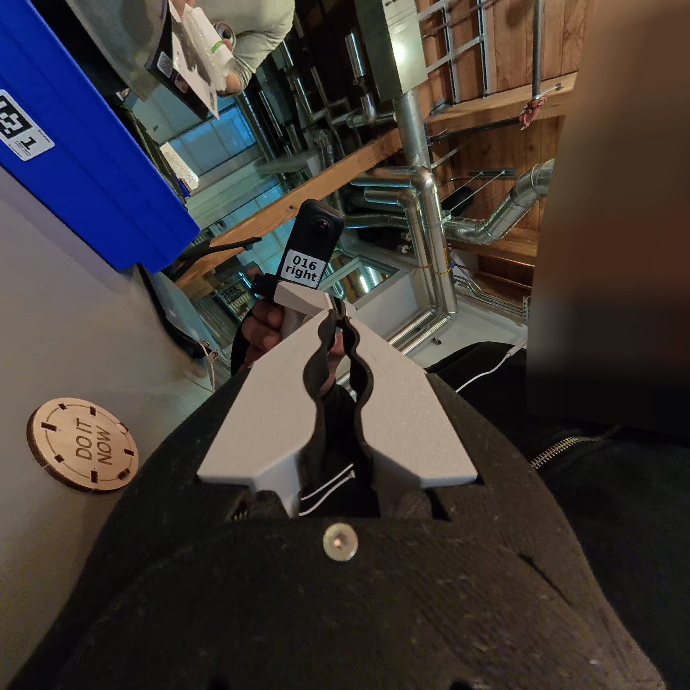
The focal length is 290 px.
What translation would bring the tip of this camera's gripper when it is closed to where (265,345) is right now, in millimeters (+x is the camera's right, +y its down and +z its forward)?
(-62, 15, 75)

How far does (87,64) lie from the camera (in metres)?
0.64

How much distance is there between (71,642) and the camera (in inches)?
1.67

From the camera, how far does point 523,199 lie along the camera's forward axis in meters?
2.04

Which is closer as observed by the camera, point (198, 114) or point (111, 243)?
point (111, 243)

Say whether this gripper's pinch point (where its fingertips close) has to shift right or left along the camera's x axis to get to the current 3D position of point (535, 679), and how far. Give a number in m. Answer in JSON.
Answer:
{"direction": "right", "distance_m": 0.024}

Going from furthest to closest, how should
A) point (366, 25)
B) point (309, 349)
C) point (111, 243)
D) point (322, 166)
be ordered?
point (322, 166)
point (366, 25)
point (111, 243)
point (309, 349)

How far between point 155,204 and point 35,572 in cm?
32.4

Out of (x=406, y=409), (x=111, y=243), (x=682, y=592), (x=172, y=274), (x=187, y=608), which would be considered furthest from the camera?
(x=172, y=274)

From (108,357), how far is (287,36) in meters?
4.90

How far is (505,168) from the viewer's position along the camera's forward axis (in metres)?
2.77

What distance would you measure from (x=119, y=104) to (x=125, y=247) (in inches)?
50.14

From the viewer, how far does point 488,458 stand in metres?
0.07

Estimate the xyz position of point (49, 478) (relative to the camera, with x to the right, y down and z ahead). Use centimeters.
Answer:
(-11.8, 5.3, 11.5)

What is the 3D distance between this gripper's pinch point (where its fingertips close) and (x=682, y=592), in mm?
221

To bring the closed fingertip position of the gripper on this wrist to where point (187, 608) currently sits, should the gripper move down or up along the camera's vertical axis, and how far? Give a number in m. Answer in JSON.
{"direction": "down", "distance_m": 0.053}

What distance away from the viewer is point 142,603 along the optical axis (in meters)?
0.04

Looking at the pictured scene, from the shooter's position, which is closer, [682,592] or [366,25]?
[682,592]

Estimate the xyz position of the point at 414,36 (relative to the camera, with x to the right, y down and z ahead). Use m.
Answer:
(0.498, -2.221, 2.084)

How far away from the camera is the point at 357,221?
387.6 centimetres

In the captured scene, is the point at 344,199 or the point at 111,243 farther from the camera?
the point at 344,199

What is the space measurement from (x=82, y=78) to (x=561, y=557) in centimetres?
40.9

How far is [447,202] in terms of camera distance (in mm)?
3009

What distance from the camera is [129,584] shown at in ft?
0.16

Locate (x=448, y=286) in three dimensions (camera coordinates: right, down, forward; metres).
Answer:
(1.105, -0.622, 3.085)

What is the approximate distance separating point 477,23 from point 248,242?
8.366ft
